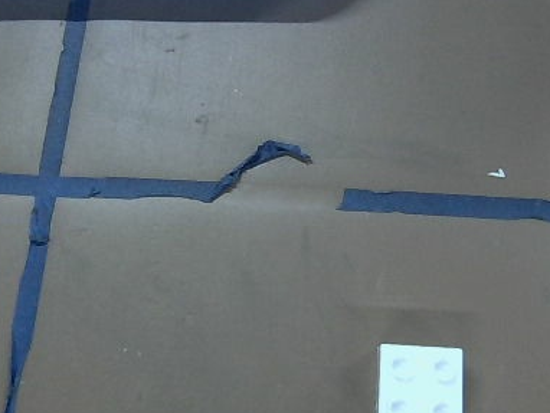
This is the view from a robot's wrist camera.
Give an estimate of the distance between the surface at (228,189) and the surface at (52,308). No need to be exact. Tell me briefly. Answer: From the surface at (228,189) to the surface at (52,308) it is 92 mm.
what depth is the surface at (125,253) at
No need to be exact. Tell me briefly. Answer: The range from the camera to the surface at (125,253) is 298 mm.
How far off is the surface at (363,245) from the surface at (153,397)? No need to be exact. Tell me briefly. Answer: Measured in 3D, the distance from the surface at (153,397) to the surface at (363,245) is 109 mm.
